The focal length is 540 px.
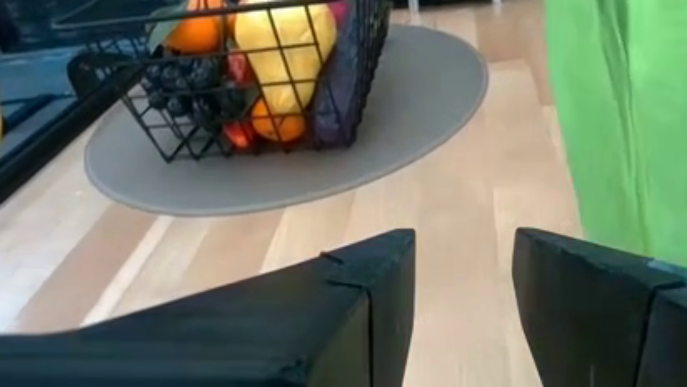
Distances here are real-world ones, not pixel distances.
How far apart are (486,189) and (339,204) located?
0.110 m

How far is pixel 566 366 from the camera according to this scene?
84 mm

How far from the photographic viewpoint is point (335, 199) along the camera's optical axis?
41.7 cm

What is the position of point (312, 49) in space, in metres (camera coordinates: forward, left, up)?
(0.412, 0.022, 0.110)

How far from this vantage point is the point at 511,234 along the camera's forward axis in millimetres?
341

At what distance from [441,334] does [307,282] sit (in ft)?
0.771

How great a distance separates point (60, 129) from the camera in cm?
59.1

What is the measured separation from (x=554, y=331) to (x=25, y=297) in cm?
39.0

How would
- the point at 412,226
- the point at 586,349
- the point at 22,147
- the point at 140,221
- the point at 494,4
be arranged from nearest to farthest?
the point at 586,349 < the point at 412,226 < the point at 140,221 < the point at 22,147 < the point at 494,4

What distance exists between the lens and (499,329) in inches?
11.16

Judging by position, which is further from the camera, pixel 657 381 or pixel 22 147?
pixel 22 147

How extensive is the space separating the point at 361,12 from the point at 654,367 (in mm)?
430

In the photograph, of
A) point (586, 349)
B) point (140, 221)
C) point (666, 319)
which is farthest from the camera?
point (140, 221)

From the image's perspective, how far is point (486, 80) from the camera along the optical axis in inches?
20.99

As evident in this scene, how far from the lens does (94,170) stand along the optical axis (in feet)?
1.736

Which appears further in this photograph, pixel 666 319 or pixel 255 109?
pixel 255 109

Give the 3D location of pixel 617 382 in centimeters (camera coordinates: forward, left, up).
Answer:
(6.8, -3.6, -2.5)

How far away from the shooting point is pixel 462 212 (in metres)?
0.370

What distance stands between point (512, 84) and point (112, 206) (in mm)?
377

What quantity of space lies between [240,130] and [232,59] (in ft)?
0.211

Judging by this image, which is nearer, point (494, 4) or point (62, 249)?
point (62, 249)

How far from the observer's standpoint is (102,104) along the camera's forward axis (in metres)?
0.651

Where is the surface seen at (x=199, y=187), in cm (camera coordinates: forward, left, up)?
(46.7, 11.7, 0.6)
